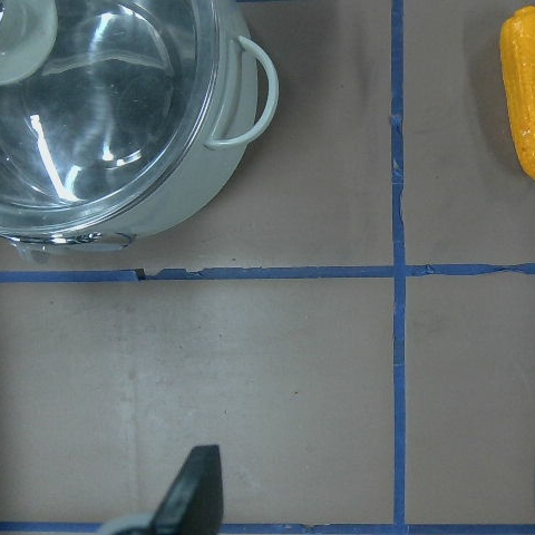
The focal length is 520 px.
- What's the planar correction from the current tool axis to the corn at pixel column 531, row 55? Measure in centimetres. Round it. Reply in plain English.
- In the end effector's frame, pointing the fingers straight at the corn at pixel column 531, row 55 calls for a shift of 14 cm right and 20 cm up.
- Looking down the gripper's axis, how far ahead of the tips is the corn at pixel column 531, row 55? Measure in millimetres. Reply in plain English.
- The approach-axis offset between the TCP and the corn at pixel column 531, row 55 is 261 mm.
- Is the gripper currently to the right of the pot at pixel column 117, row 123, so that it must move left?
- yep
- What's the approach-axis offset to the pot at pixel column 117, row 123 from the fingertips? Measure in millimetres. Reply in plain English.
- The approach depth from the fingertips to the pot at pixel column 117, row 123 is about 252 mm.
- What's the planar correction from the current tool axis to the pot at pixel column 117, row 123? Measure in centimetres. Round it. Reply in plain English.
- To center the pot at pixel column 117, row 123 on the tool axis, the gripper moves 18 cm left and 15 cm up.
